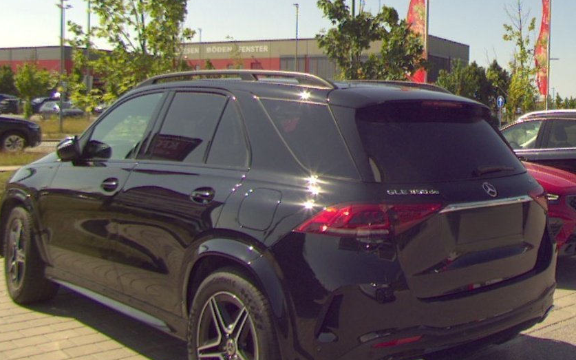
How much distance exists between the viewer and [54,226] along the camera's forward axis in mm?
5336

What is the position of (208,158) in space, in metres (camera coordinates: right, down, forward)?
(-0.43, -0.12, 4.04)

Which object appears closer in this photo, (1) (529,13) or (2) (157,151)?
(2) (157,151)

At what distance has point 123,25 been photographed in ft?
43.5

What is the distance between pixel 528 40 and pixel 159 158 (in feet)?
60.4

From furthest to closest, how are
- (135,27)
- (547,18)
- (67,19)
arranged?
1. (547,18)
2. (67,19)
3. (135,27)

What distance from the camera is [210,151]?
13.4 ft

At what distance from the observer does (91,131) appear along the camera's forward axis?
5334mm

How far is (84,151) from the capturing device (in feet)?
17.0

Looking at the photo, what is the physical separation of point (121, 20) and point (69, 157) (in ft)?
26.3

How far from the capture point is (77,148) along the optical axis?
5085mm

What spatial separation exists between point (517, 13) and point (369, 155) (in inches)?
740

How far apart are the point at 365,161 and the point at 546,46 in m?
22.3

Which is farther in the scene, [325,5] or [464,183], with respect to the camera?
[325,5]

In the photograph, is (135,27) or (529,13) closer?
(135,27)

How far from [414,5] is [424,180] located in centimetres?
1510

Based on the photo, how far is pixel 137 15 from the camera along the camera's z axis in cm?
1328

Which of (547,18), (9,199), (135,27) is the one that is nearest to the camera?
(9,199)

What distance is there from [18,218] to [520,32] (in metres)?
17.6

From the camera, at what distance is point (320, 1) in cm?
1562

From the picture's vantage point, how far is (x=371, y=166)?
3.31 metres

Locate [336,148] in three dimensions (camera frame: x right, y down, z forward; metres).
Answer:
(0.40, -0.24, 5.39)

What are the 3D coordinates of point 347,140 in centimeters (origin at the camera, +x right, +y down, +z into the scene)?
(30, -19, 338)
